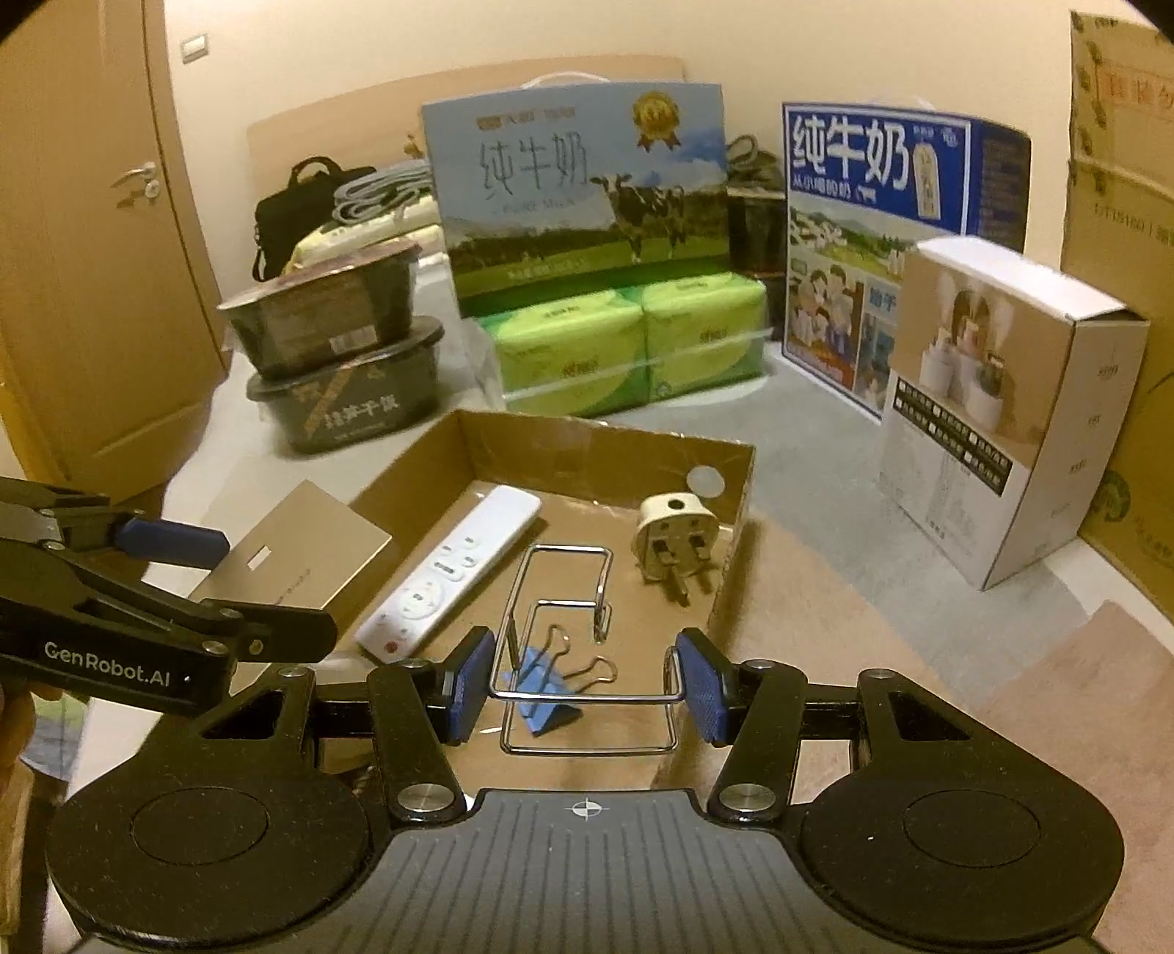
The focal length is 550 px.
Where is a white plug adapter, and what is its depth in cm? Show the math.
Pixel: (672, 536)
Edge pixels: (633, 537), (711, 554)
Size in pixels = sqrt((711 - 633)^2 + (554 - 537)^2) = 80 px
Real size: about 4.5 cm
Distance = focal length * real size / size in pixels = 550 * 4.5 / 80 = 30.9 cm
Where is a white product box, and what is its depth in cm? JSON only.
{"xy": [1006, 412], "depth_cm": 23.2}
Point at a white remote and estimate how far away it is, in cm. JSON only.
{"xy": [448, 573], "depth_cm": 32.0}
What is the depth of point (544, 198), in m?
0.41
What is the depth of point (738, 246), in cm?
52.5
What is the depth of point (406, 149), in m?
1.15
